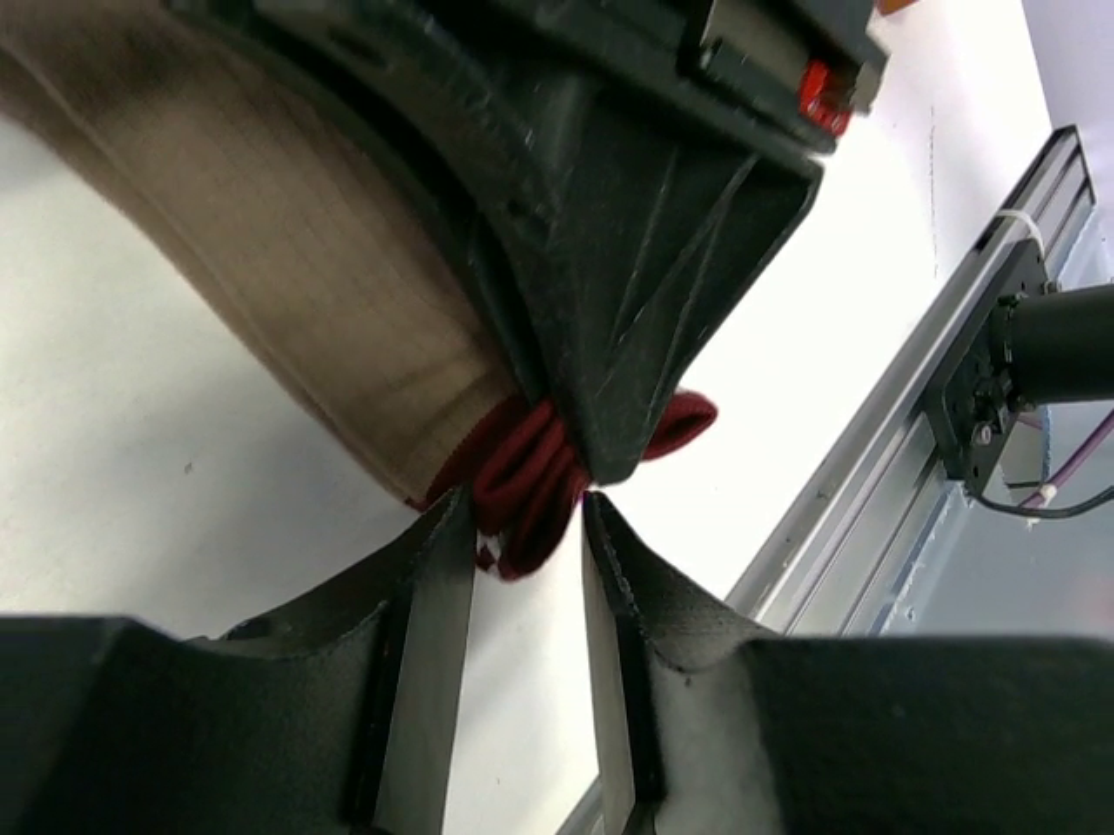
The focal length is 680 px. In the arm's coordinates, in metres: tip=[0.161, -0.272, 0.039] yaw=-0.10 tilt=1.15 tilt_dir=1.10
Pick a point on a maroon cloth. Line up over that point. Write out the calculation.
Maroon cloth: at (524, 470)
Going straight down, the gripper lands at: (527, 502)
Error right in the image ≈ -0.005 m
Error up in the image ≈ 0.007 m
Image right, in the arm's axes = (cos(yaw), sin(yaw)) = (cos(-0.10), sin(-0.10)) = (0.995, -0.100)
Image up, in the arm's axes = (-sin(yaw), cos(yaw)) = (0.100, 0.995)
Move = error right * image right + error up * image up = -0.005 * (0.995, -0.100) + 0.007 * (0.100, 0.995) = (-0.004, 0.007) m
Target = tip + move = (0.161, -0.272) + (-0.004, 0.007) = (0.157, -0.265) m
Length of the move = sqrt((-0.004)^2 + 0.007^2) = 0.008 m
Already lined up (within 0.02 m)? 0.008 < 0.02, so yes
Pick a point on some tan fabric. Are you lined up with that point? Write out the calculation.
Tan fabric: at (281, 221)
Going straight down, the gripper lands at: (527, 502)
Error right in the image ≈ -0.049 m
Error up in the image ≈ 0.059 m
Image right, in the arm's axes = (cos(yaw), sin(yaw)) = (cos(-0.10), sin(-0.10)) = (0.995, -0.100)
Image up, in the arm's axes = (-sin(yaw), cos(yaw)) = (0.100, 0.995)
Move = error right * image right + error up * image up = -0.049 * (0.995, -0.100) + 0.059 * (0.100, 0.995) = (-0.043, 0.064) m
Target = tip + move = (0.161, -0.272) + (-0.043, 0.064) = (0.118, -0.208) m
Length of the move = sqrt((-0.043)^2 + 0.064^2) = 0.077 m
Lined up (within 0.02 m)? 0.077 >= 0.02, so no
